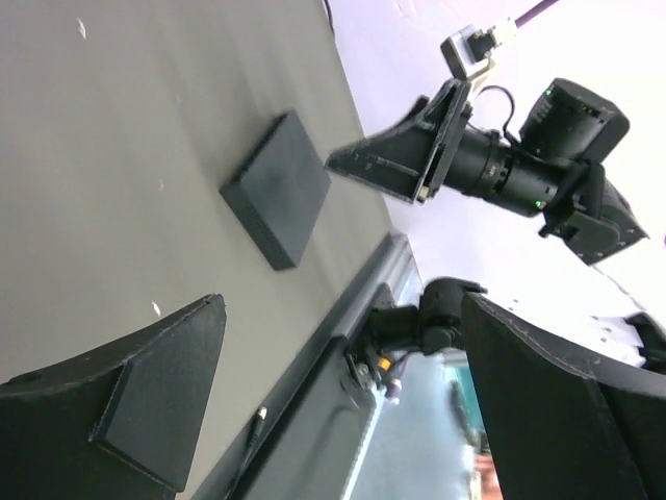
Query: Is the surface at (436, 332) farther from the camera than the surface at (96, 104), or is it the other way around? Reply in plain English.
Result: Of the surface at (436, 332) and the surface at (96, 104), the camera is farther from the surface at (436, 332).
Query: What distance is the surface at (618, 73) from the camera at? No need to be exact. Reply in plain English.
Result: The surface at (618, 73) lies at roughly 62 cm from the camera.
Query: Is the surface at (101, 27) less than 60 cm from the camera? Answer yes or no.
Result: yes
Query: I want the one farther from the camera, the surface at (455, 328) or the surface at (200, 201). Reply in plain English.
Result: For the surface at (455, 328) versus the surface at (200, 201), the deeper object is the surface at (455, 328).
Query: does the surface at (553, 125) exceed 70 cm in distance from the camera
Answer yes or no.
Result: no
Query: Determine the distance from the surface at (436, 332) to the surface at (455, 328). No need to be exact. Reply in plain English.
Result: The surface at (455, 328) lies at a distance from the surface at (436, 332) of about 2 cm.
